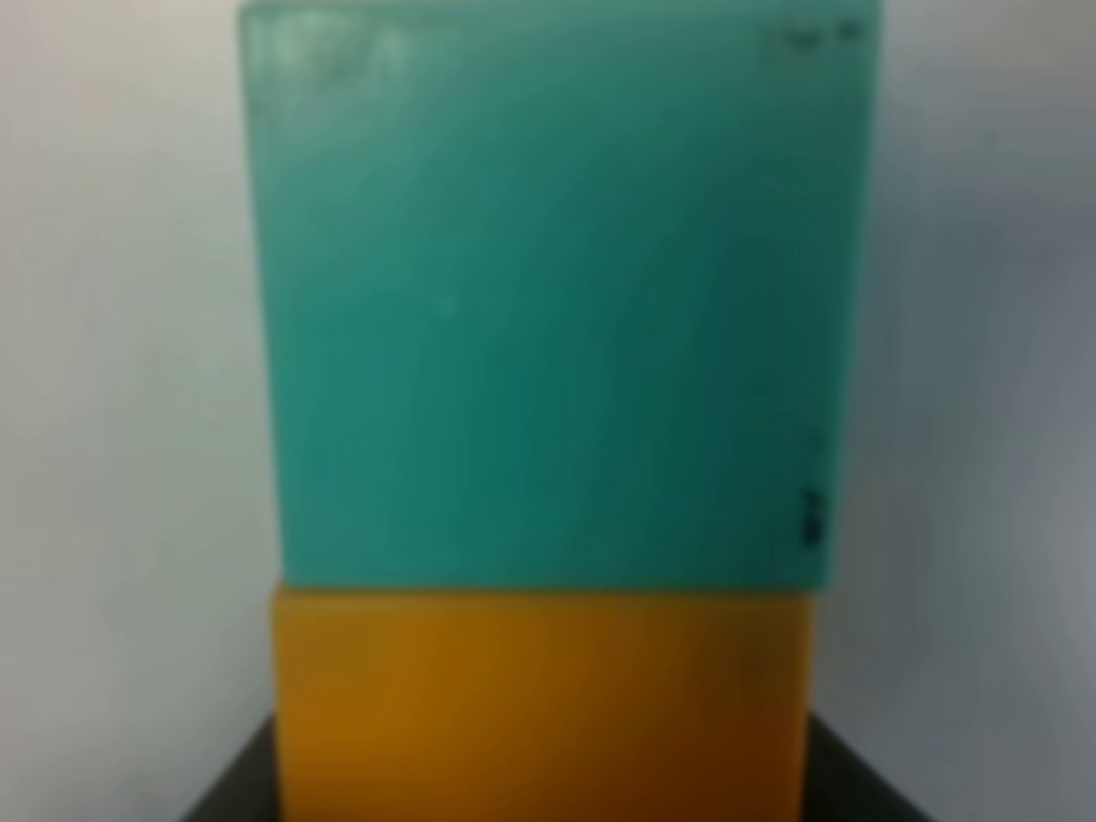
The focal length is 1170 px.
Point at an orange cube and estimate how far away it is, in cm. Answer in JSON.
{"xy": [537, 753], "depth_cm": 9.8}
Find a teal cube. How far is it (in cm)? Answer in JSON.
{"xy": [556, 309], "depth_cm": 8.7}
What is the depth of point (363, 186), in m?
0.084
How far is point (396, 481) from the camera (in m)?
0.091
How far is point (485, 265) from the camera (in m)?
0.086
